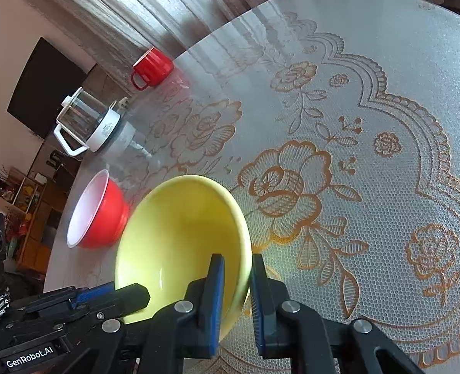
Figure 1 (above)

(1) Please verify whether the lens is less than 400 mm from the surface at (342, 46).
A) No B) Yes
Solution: B
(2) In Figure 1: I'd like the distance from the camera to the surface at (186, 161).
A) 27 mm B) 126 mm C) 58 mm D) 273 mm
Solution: D
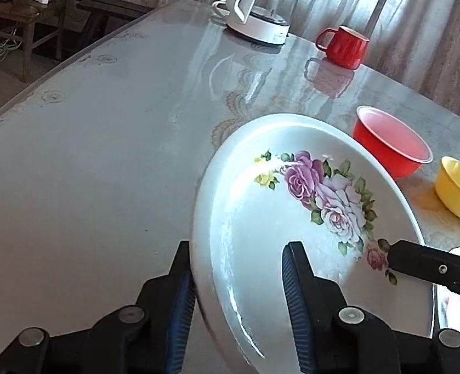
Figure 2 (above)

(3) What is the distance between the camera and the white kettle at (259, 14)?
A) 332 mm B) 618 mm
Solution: B
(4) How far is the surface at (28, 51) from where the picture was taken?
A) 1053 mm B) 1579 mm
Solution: B
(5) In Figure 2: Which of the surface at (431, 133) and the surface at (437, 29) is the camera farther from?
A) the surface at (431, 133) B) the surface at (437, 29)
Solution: B
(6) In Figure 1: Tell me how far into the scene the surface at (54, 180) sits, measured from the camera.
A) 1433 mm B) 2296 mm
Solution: B
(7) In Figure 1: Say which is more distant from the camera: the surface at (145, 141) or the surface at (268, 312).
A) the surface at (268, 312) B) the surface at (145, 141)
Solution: B
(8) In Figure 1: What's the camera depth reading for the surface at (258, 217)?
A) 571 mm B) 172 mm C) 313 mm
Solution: B
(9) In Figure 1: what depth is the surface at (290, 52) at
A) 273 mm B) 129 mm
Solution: A
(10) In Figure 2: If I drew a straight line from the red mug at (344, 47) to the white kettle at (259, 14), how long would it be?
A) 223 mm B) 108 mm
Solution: A
